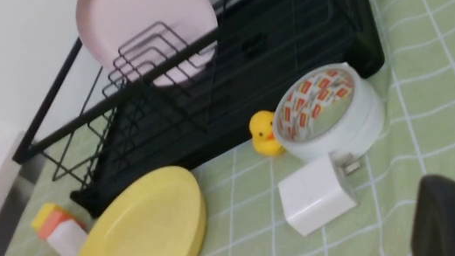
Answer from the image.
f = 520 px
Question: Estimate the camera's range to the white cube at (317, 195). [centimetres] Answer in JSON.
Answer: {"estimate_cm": 38.2}

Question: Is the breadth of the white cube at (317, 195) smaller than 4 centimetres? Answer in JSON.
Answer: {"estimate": false}

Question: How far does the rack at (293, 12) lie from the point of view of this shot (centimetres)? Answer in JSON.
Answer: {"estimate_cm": 58.3}

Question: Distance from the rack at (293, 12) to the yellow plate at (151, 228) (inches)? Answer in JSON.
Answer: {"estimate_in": 10.8}

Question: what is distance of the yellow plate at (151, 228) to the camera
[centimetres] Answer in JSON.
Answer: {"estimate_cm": 53.4}

